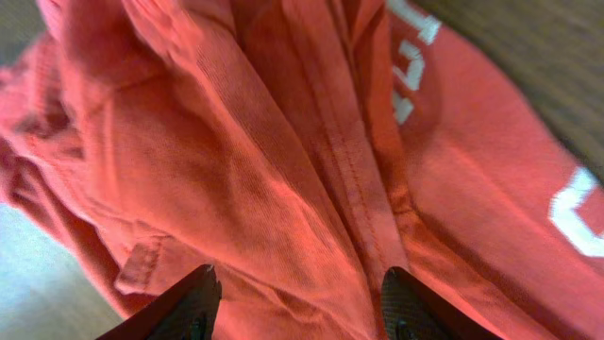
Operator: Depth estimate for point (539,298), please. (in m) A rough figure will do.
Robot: 0.11 meters
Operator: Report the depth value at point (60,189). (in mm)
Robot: 149 millimeters
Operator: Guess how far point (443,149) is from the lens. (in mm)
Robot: 122 millimeters
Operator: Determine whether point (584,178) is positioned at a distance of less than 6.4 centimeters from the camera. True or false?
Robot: false
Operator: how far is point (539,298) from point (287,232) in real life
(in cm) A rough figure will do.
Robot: 10 centimeters
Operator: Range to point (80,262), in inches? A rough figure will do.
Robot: 7 inches
